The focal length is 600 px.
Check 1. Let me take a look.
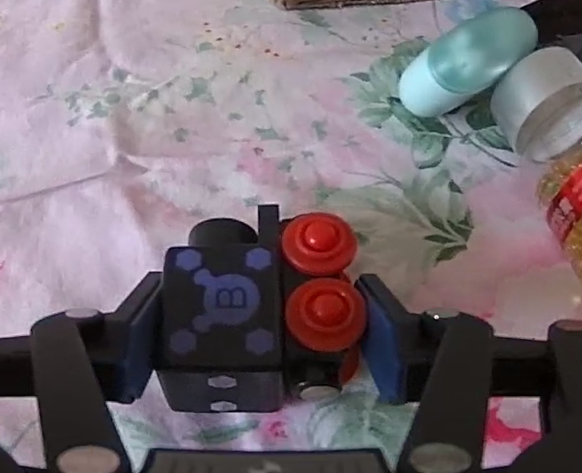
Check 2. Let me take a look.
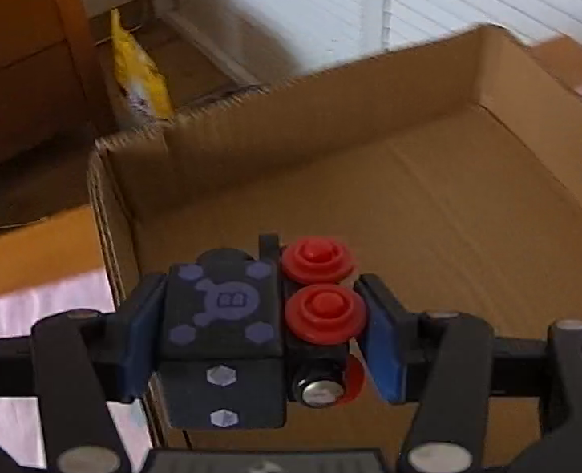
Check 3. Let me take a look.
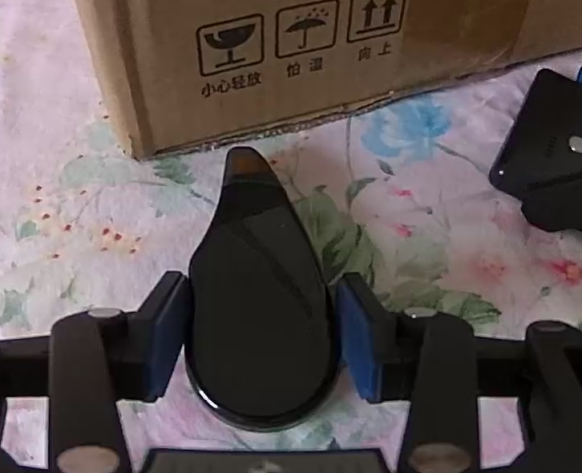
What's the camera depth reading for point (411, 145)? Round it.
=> 21 centimetres
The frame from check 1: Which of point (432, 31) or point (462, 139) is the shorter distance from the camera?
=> point (462, 139)
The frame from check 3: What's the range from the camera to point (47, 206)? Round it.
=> 18 centimetres
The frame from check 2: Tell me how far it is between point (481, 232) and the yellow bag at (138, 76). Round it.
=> 75 centimetres
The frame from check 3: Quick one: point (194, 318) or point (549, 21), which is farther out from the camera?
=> point (549, 21)
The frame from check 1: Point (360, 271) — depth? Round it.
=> 18 centimetres
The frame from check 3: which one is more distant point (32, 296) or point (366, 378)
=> point (32, 296)
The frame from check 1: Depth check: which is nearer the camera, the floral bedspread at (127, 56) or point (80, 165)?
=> point (80, 165)
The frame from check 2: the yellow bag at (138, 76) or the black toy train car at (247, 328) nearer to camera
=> the black toy train car
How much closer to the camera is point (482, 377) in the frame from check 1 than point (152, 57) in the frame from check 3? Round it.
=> 8 centimetres
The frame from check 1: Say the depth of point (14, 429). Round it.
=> 14 centimetres
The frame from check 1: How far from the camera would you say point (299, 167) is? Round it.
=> 20 centimetres
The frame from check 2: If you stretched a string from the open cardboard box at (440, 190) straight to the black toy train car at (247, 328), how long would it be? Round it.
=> 24 centimetres
